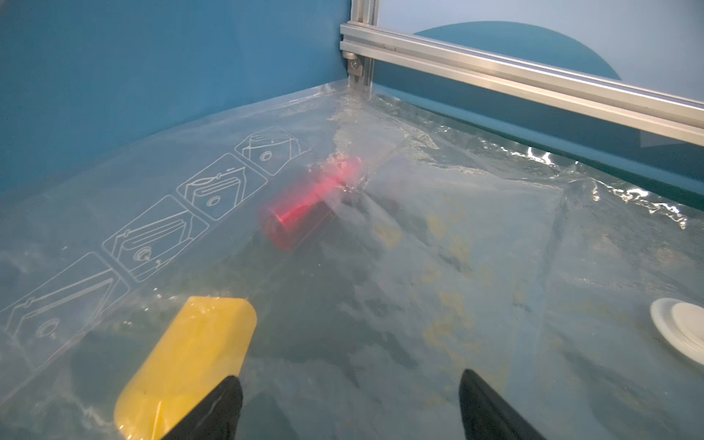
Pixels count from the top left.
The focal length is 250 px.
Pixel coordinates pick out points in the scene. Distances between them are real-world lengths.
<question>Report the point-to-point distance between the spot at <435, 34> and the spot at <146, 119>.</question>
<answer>38.9 centimetres</answer>
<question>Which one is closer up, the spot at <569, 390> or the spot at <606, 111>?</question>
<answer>the spot at <569, 390></answer>
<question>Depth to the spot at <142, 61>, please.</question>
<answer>21.4 centimetres</answer>
